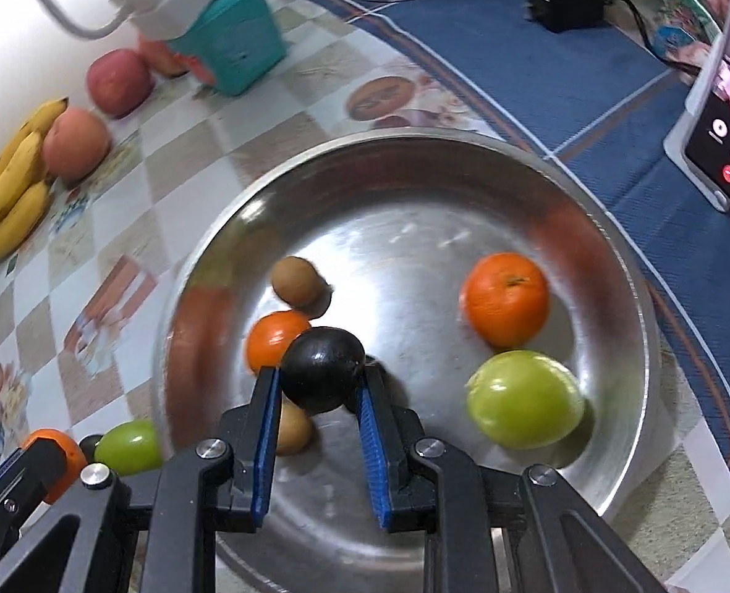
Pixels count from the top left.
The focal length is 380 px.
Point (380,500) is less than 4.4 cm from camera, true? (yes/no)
no
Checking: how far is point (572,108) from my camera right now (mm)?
204 mm
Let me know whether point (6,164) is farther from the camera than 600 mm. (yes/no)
no
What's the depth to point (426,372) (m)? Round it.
0.18 m
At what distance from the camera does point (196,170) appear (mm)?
247 mm
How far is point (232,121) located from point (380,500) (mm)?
280 mm
